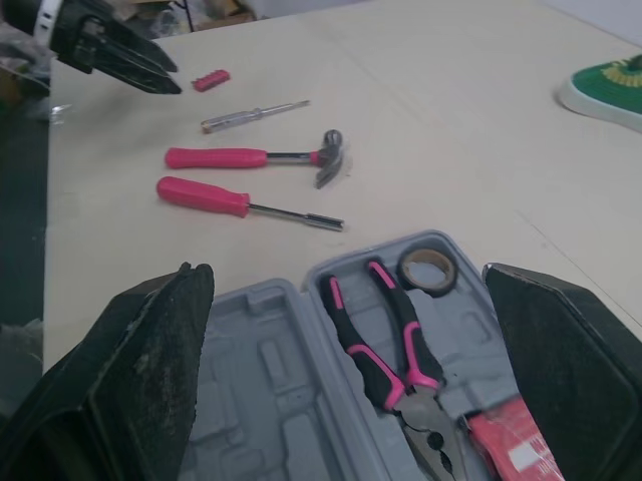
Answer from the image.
[INFO] the point at (408, 269) distance to camera (mm): 294
[INFO] the point at (421, 402) distance to camera (mm): 226
[INFO] the point at (271, 224) distance to camera (mm): 342
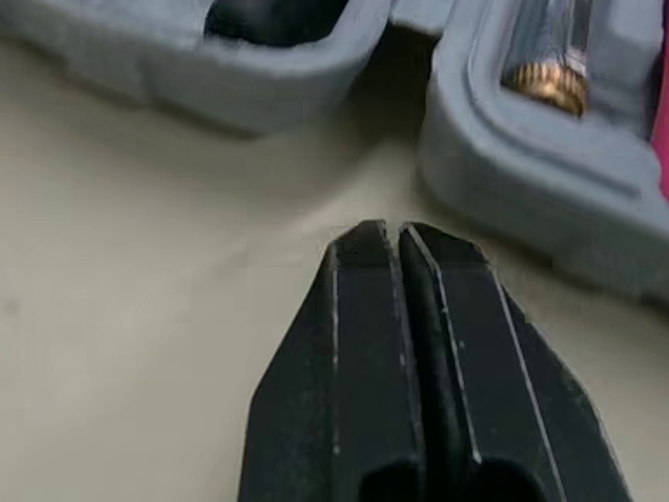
[INFO] the point at (337, 337) distance to camera (mm): 65
[INFO] the point at (171, 303) distance to camera (mm): 92
[INFO] the point at (642, 350) distance to camera (mm): 97
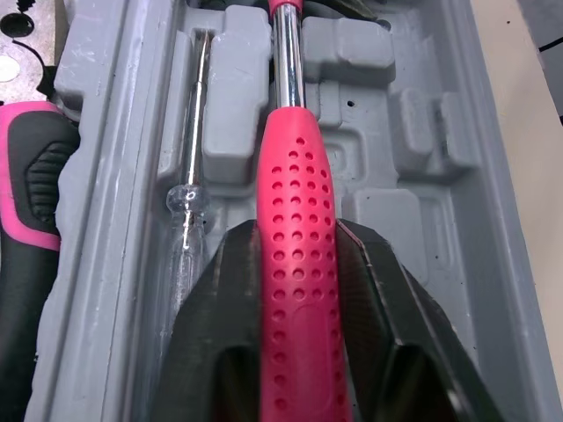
[INFO] the point at (271, 372) distance to camera (mm): 77
[INFO] the point at (427, 127) distance to camera (mm): 120
[INFO] the point at (281, 194) distance to camera (mm): 94
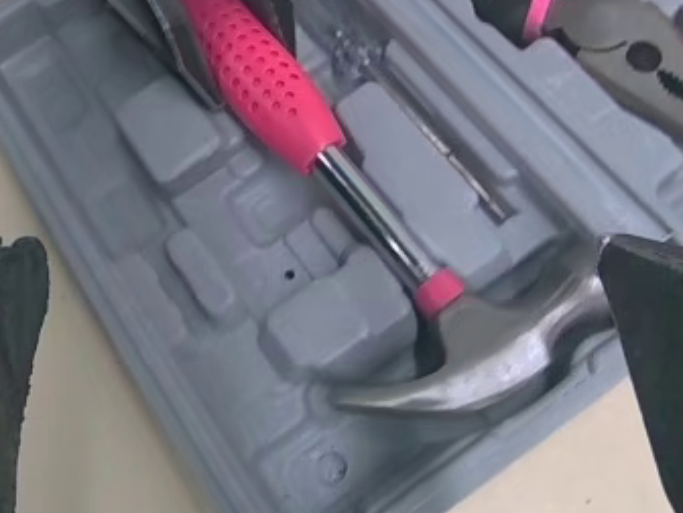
[INFO] the point at (173, 13) distance to camera (mm): 209
[INFO] the point at (19, 64) distance to camera (mm): 245
[INFO] the point at (627, 17) distance to camera (mm): 223
